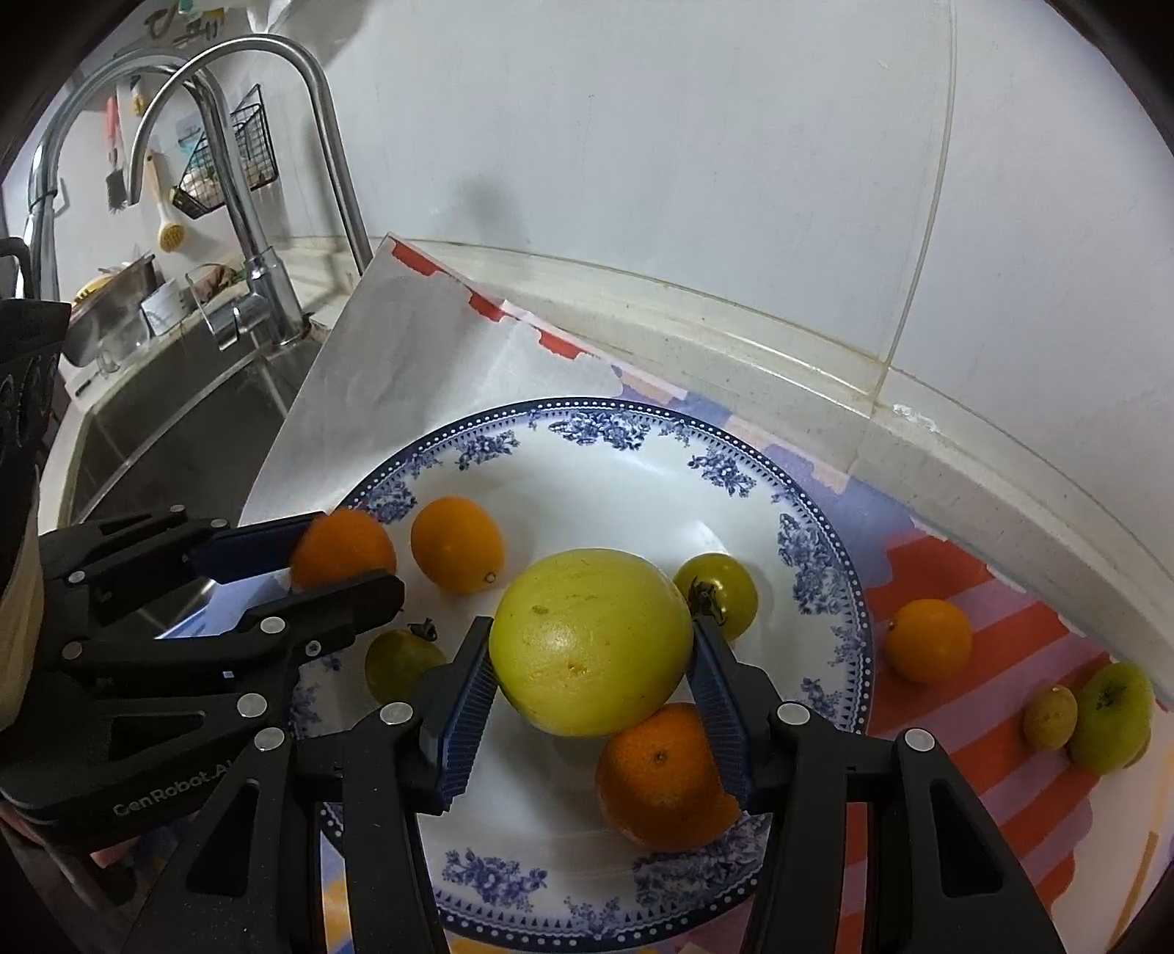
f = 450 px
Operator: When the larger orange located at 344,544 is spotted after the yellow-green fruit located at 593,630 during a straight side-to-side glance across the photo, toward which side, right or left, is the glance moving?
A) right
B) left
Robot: B
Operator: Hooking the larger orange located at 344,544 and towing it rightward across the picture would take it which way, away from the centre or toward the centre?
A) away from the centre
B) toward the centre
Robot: B
